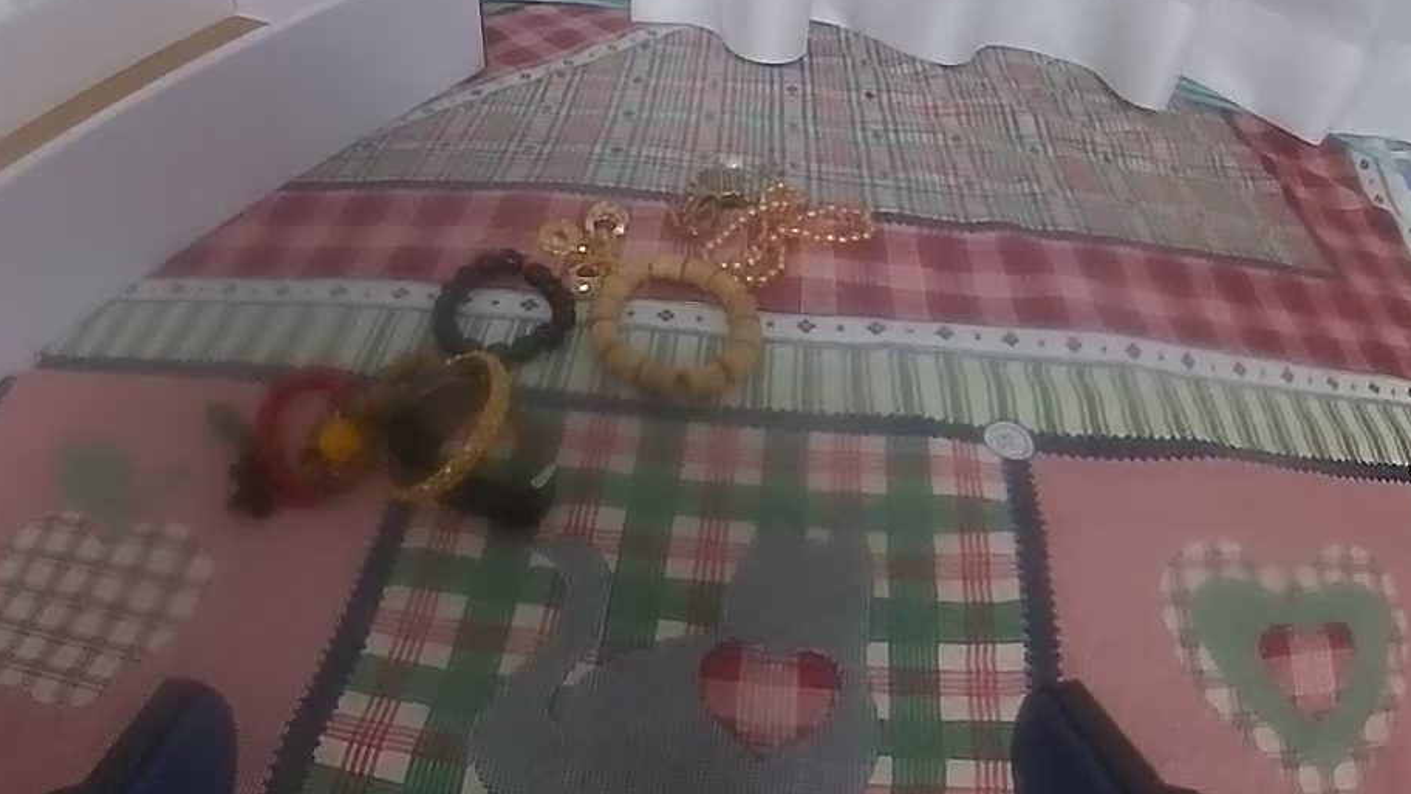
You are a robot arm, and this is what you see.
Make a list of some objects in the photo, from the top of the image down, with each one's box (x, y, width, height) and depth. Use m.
- black beaded bracelet: [430, 249, 146, 119], 0.474 m
- gold bangle: [588, 257, 175, 142], 0.419 m
- gold bangle: [391, 350, 120, 155], 0.349 m
- red bracelet: [251, 367, 114, 138], 0.381 m

